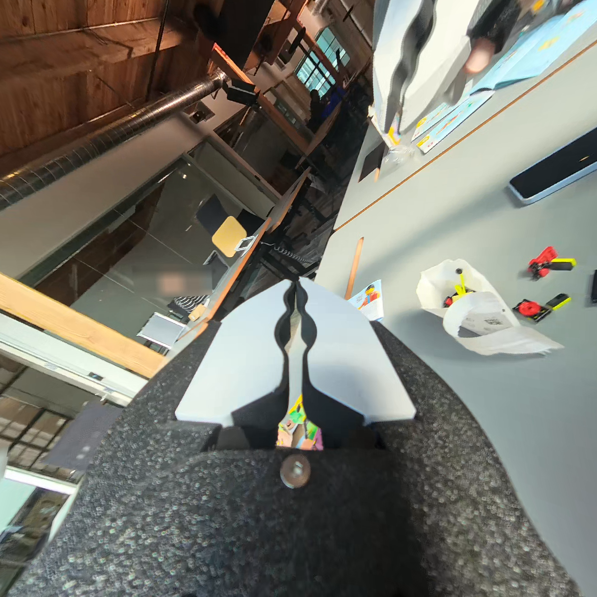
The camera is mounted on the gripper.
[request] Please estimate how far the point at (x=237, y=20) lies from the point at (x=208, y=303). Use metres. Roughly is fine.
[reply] 4.7 m.
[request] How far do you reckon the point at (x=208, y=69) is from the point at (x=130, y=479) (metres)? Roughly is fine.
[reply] 6.3 m.
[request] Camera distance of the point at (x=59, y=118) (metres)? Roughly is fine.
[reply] 3.3 m.
